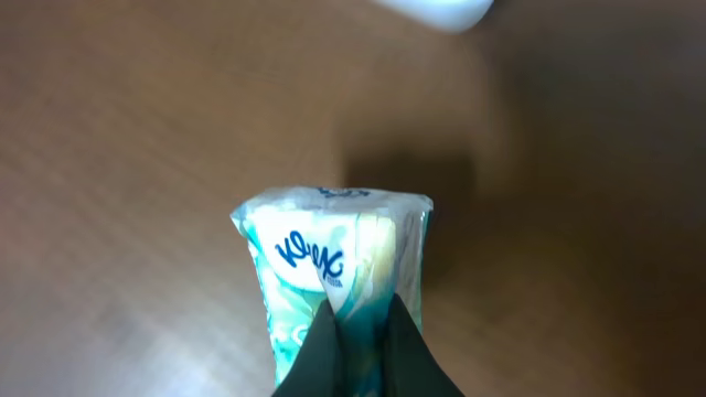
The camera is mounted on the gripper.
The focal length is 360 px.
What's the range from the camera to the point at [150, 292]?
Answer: roughly 15.9 centimeters
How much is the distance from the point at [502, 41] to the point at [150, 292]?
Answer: roughly 20.2 centimeters
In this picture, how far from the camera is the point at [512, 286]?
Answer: roughly 15.8 centimeters
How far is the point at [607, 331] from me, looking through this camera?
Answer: roughly 15.5 centimeters
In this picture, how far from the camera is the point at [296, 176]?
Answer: roughly 16.4 centimeters
